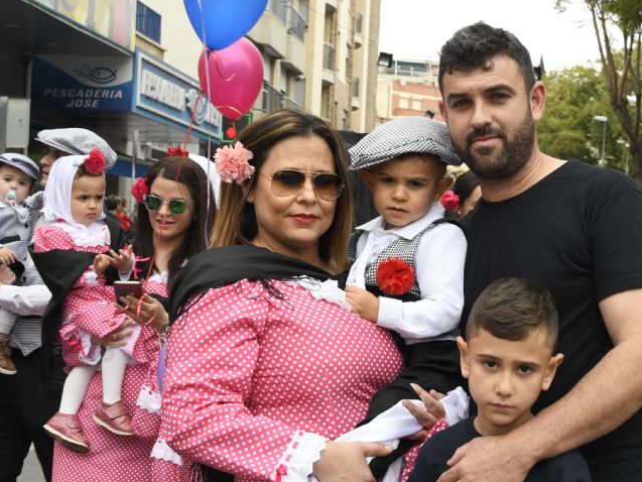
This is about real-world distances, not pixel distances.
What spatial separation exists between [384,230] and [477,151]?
0.41 metres

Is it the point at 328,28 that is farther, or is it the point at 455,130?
the point at 328,28

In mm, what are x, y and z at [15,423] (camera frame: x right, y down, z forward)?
(-1386, 833, 5764)

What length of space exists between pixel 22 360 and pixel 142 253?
763mm

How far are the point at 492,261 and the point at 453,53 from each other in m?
0.48

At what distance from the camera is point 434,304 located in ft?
9.38

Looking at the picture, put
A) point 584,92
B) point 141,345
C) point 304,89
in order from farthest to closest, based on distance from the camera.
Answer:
point 584,92, point 304,89, point 141,345

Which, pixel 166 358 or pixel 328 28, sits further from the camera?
pixel 328 28

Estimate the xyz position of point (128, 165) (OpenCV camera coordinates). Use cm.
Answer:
(-401, -156, 2654)

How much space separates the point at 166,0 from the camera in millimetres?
34007

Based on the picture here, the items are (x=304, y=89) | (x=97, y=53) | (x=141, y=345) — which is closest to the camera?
(x=141, y=345)

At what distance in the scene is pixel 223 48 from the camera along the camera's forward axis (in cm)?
669

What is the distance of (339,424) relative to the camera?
9.28 ft

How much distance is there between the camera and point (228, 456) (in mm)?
2688

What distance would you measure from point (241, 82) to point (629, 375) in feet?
17.2

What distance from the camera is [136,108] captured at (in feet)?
76.0

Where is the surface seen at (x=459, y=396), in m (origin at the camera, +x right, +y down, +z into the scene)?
(0.32, 0.36, 2.80)

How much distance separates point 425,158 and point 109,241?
2.82m

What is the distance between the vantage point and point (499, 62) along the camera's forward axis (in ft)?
9.04

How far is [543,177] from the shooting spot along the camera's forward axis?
9.22ft

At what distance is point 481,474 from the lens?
2478mm

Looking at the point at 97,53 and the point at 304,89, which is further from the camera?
the point at 304,89

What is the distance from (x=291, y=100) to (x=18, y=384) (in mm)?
41028
